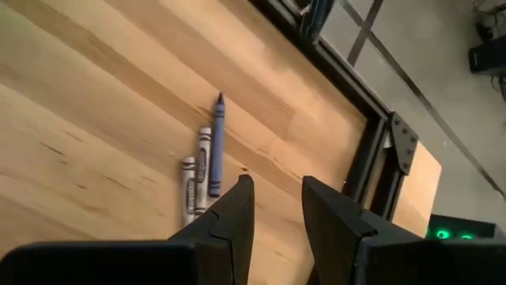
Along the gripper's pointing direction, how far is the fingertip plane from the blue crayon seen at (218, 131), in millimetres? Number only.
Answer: 115
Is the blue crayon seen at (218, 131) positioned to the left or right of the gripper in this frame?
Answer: left
